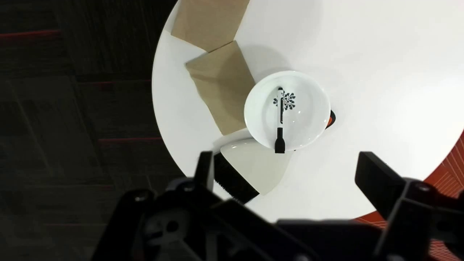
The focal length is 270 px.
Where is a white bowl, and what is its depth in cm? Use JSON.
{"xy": [306, 116], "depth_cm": 49.7}
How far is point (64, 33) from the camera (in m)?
1.206
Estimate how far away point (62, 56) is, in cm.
125.4
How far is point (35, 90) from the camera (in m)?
1.347
